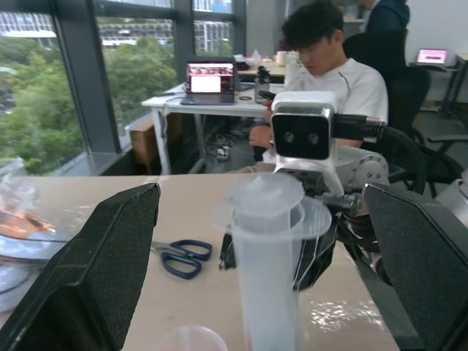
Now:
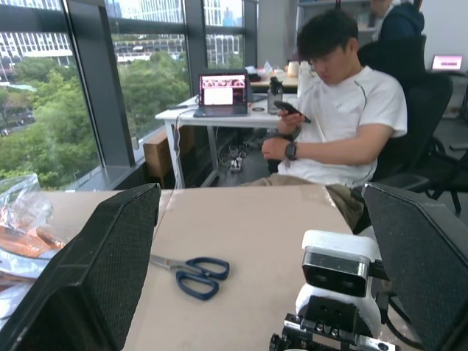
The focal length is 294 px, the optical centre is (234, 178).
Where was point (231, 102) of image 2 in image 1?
[218, 91]
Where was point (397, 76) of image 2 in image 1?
[379, 68]
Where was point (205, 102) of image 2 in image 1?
[193, 90]
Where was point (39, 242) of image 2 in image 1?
[26, 224]
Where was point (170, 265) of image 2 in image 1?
[155, 247]
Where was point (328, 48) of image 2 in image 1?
[314, 39]
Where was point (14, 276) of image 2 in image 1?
[2, 256]
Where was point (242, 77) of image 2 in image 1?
[230, 65]
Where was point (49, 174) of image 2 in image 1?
[32, 161]
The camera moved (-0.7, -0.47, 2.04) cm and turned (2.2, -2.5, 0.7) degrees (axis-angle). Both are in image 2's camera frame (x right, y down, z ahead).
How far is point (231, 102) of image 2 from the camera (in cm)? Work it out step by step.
Same point in image 1: (218, 91)
Lens distortion: small
Corrected for the turn = (218, 91) rotated by (-2.2, 2.5, -0.7) degrees = (230, 103)
Shift in x = 230 - 231 = -1 px, too small to triangulate
Depth ~ 159.1 cm
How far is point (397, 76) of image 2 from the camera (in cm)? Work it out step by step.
Same point in image 1: (379, 68)
Lens distortion: small
Corrected for the turn = (379, 68) rotated by (-2.2, 2.5, -0.7) degrees = (392, 77)
Shift in x = 392 - 397 = -5 px, too small to triangulate
Depth ~ 100.5 cm
